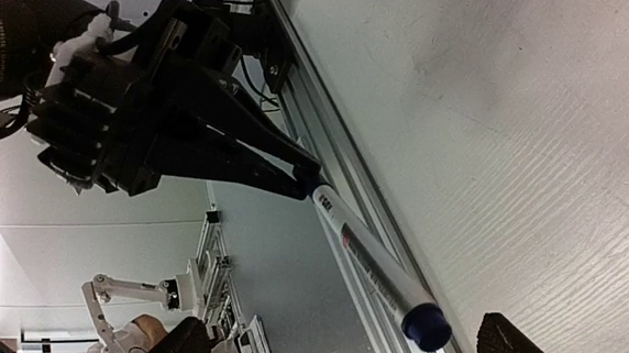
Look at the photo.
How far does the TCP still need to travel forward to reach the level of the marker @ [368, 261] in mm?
19
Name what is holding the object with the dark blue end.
a black robot gripper
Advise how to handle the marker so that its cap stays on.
Grip it by the barrel and avoid pulling on the cap.
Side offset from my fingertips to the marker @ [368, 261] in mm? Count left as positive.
-5
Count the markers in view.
one marker
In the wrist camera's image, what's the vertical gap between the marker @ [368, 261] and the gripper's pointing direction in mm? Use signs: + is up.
11
